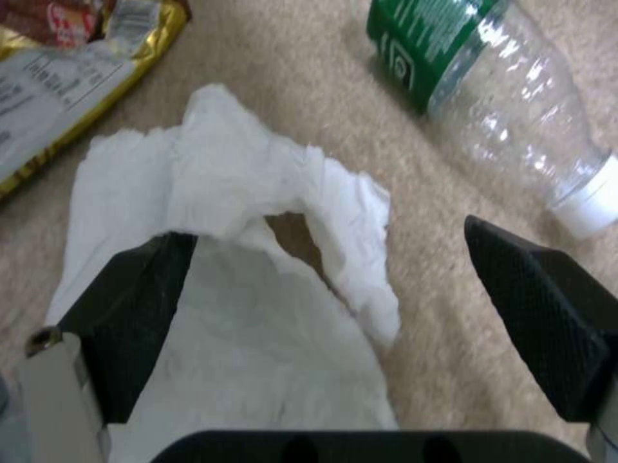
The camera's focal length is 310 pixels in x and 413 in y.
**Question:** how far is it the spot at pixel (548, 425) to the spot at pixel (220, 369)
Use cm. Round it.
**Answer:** 13

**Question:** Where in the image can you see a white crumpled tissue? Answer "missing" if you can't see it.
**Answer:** (244, 258)

